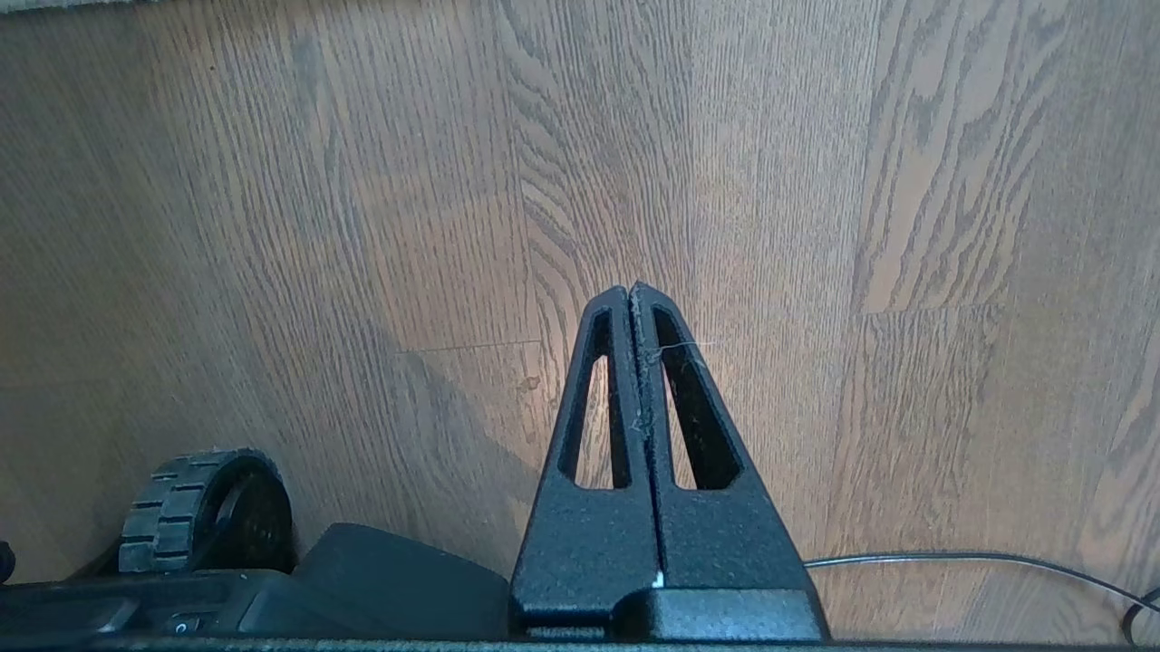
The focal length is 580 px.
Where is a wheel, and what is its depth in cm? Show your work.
Pixel: (207, 522)
Edges: (130, 511), (290, 509)
Apparent size = sqrt((290 - 130)**2 + (511 - 509)**2) = 160 px
Real size ~ 12.4 cm
Depth = focal length * real size / apparent size = 580 * 12.4 / 160 = 45.0 cm
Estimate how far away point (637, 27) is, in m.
0.381
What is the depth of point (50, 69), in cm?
39.7
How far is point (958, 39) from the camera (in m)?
0.382
